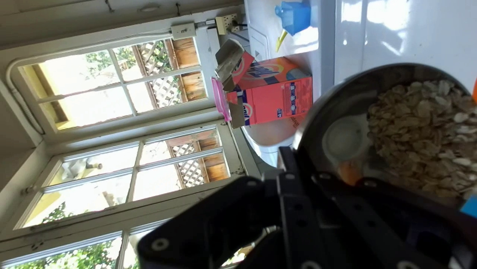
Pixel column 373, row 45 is 0 mm above the countertop.
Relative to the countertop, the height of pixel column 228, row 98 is 216 mm.
